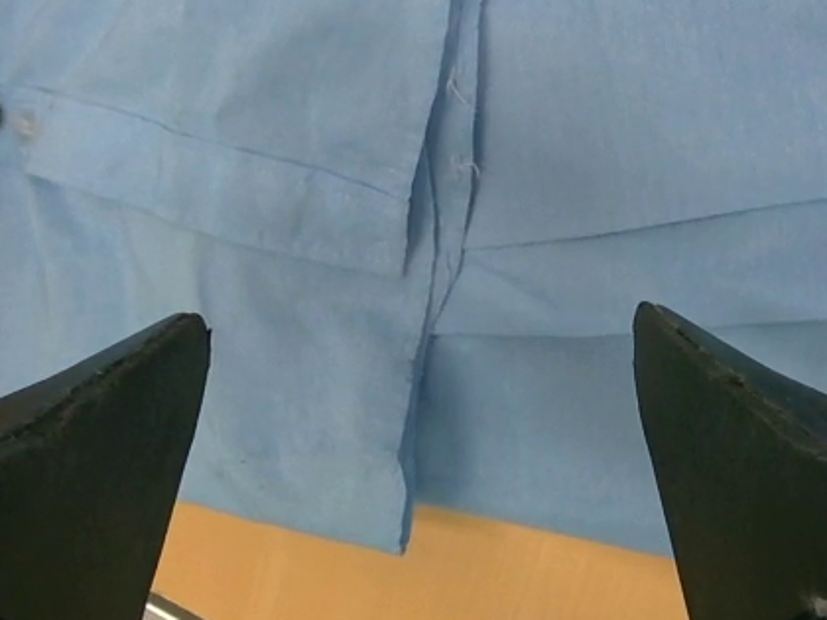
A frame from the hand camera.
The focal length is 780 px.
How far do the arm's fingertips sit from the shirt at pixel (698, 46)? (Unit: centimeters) Approximately 11.5 centimeters.
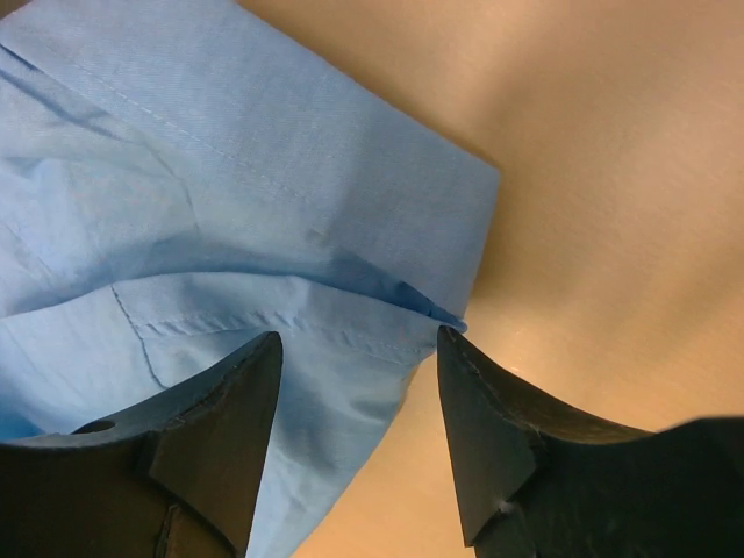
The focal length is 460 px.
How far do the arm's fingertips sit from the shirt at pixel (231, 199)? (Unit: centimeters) Approximately 6.2 centimeters.
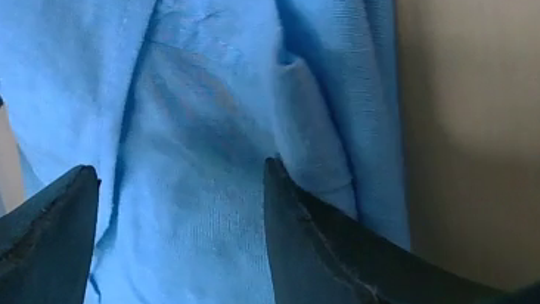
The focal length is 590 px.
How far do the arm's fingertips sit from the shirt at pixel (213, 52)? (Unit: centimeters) Approximately 3.3 centimeters.
